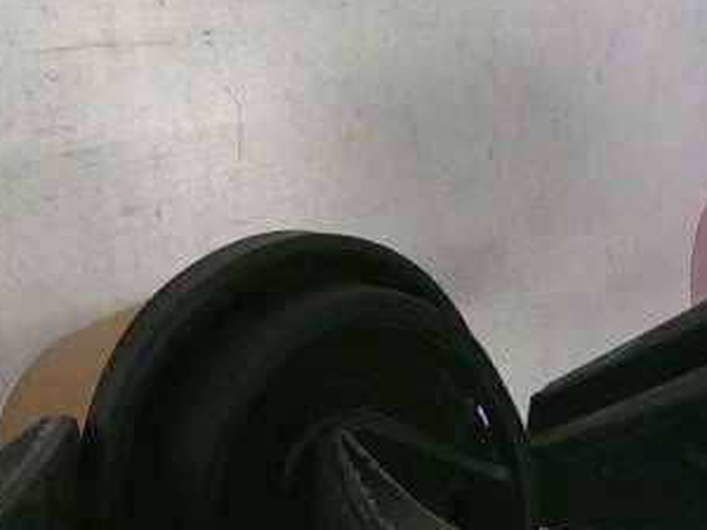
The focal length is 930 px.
Q1. Distance of pixel 481,255 from the lens, in centimetres? No need to be exact. Use a full sentence.
A1. Measured from the camera, pixel 481,255 is 33 centimeters away.

Q2. Is it pixel 140,521 or pixel 456,274 that's farther from the camera? Use a full sentence.
A2. Of pixel 140,521 and pixel 456,274, the camera is farther from pixel 456,274.

Q3. distance from camera to pixel 679,453, in centimetres? No need to be exact. Use a full sentence.
A3. The depth of pixel 679,453 is 16 centimeters.

